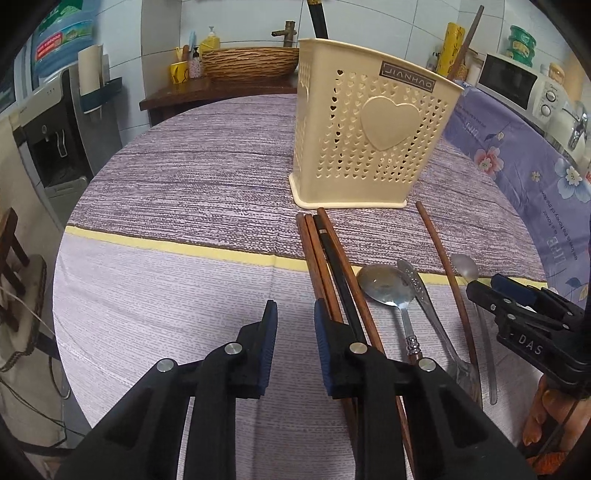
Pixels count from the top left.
| viewer distance to the point at (475,158) | 24.3 in |
| estimated depth of the point at (267,441) | 3.8 in |
| estimated depth of the point at (168,78) | 26.9 in |
| 3D distance between the point at (443,227) and the point at (341,99) | 7.5 in |
